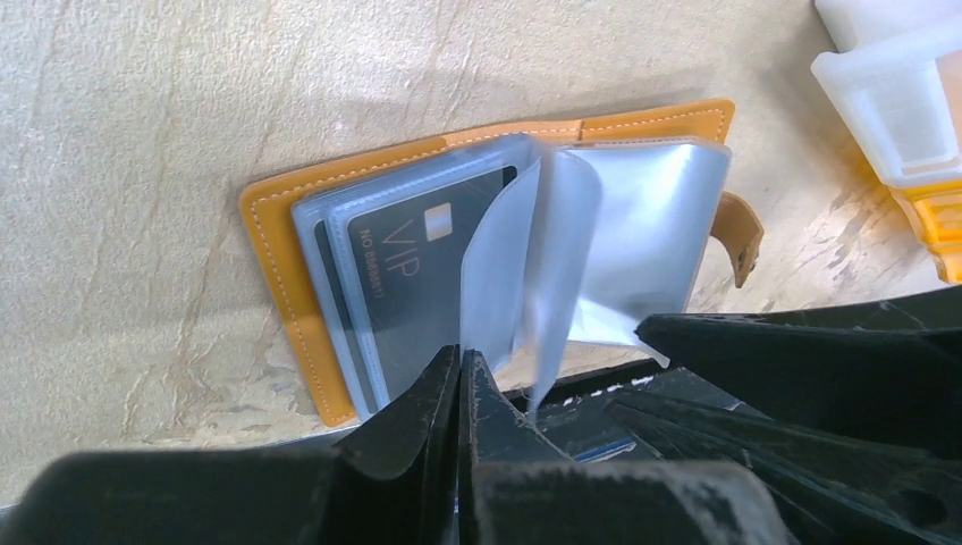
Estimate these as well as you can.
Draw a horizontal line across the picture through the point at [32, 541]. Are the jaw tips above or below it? above
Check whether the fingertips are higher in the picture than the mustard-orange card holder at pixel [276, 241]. no
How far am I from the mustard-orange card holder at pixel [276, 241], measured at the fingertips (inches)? 2.4
